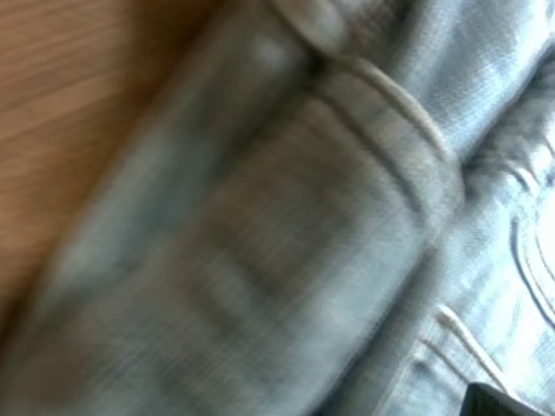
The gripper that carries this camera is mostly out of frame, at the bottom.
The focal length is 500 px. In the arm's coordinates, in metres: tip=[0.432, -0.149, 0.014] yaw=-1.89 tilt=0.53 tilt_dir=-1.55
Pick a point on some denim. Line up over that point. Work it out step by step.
Denim: pixel (368, 183)
Spot straight below the gripper: (204, 391)
Gap right in the picture ≈ 0.037 m
Gap up in the picture ≈ 0.040 m
Picture right, in the arm's axes = (cos(yaw), sin(yaw)) = (cos(-1.89), sin(-1.89)) = (-0.314, -0.949)
Picture up, in the arm's axes = (-sin(yaw), cos(yaw)) = (0.949, -0.314)
Move = gap right * picture right + gap up * picture up = 0.037 * (-0.314, -0.949) + 0.040 * (0.949, -0.314) = (0.026, -0.048) m
Target = tip + move = (0.432, -0.149) + (0.026, -0.048) = (0.458, -0.197) m
Distance to move = sqrt(0.026^2 + (-0.048)^2) = 0.055 m
Already lined up (within 0.02 m)? 0.055 >= 0.02, so no
